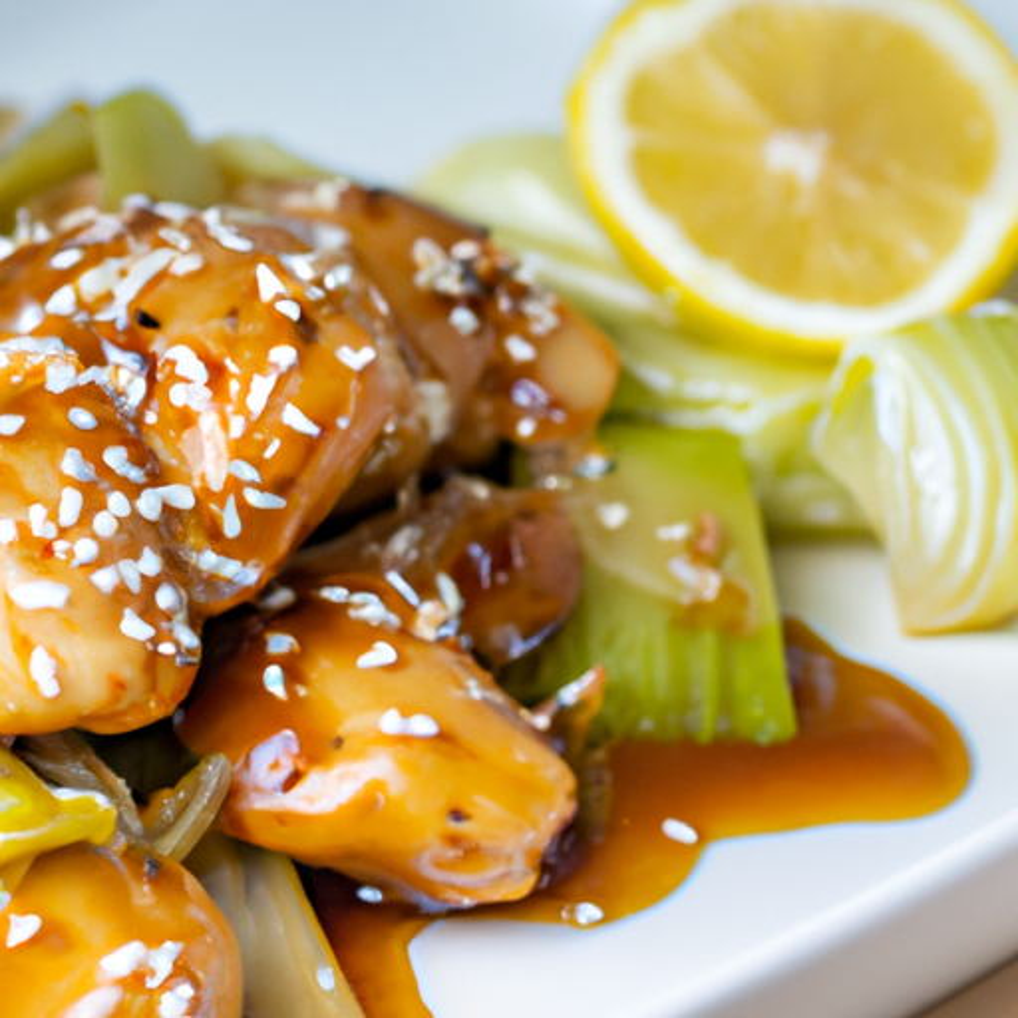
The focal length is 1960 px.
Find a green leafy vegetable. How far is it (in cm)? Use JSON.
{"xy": [673, 595], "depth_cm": 24.1}
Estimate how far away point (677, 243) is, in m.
0.273
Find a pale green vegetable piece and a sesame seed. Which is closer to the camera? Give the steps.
Pale green vegetable piece: at (649, 327), depth ≈ 27.4 cm
Sesame seed: at (40, 595), depth ≈ 19.0 cm
Depths: 19.0 < 27.4
Closer: sesame seed
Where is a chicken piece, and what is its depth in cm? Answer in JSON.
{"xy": [462, 327], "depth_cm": 23.9}
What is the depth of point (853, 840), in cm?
21.4
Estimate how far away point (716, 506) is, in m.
0.250
